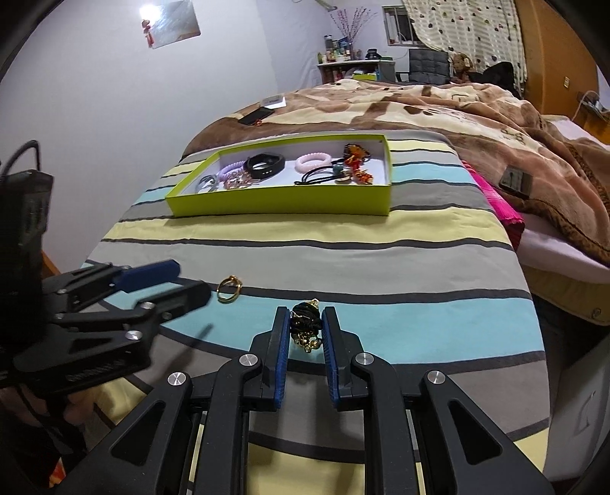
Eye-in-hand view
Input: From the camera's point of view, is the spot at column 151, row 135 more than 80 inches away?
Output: No
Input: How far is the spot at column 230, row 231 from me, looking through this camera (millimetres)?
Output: It's roughly 236 millimetres from the lens.
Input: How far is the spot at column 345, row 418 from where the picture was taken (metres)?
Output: That's 0.10 metres.
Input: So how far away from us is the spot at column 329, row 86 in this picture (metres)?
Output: 1.19 metres from the camera.
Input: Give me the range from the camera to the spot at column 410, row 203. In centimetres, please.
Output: Around 21 centimetres.
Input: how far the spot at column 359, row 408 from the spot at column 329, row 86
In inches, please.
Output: roughly 63 inches
